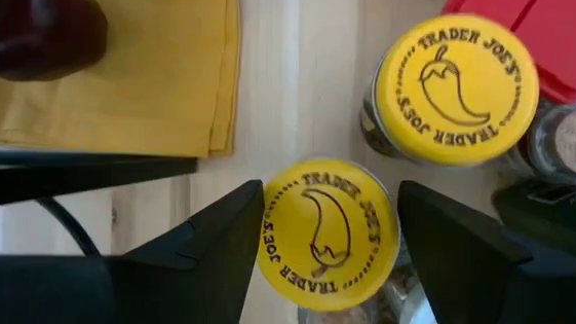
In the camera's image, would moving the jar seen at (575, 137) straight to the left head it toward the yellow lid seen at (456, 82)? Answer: Yes.
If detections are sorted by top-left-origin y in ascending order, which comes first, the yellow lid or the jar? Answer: The yellow lid.
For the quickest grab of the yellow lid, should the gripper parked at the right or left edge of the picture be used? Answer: Right.
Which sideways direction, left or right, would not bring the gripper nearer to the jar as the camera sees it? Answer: Left.
